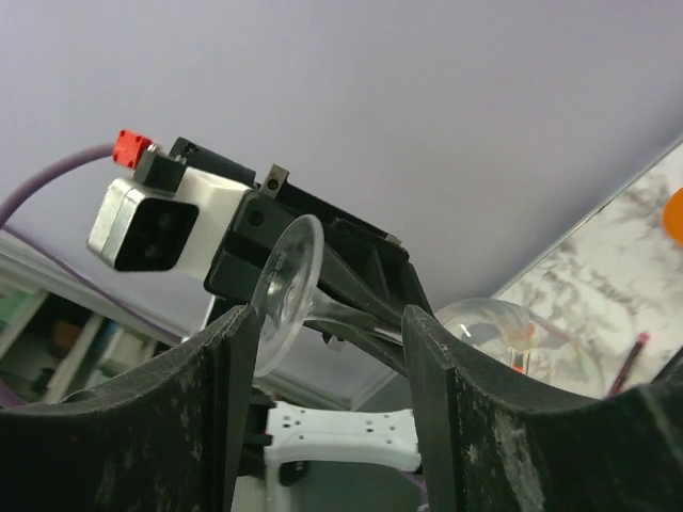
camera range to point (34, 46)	508 mm
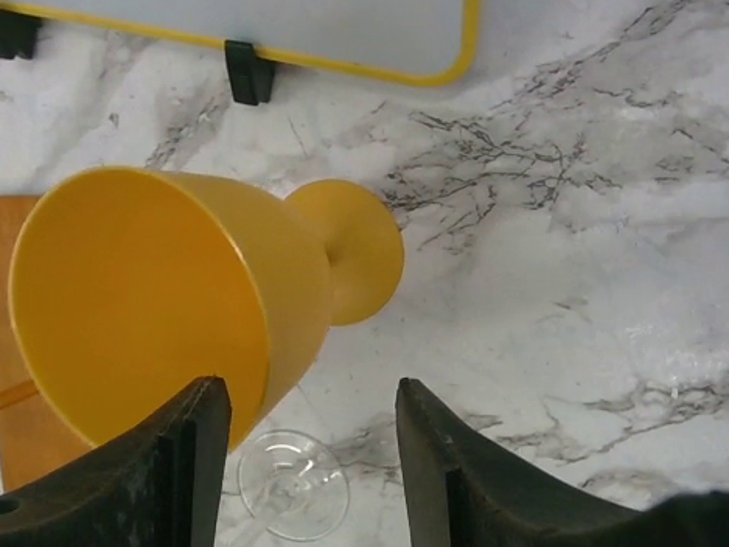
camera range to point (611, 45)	267 mm
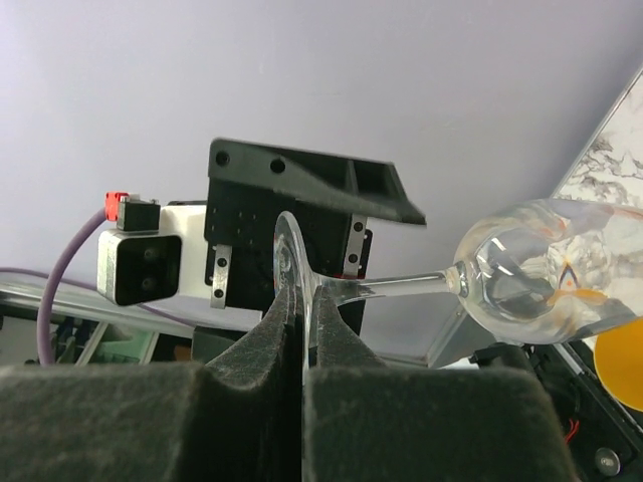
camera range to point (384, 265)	745 mm
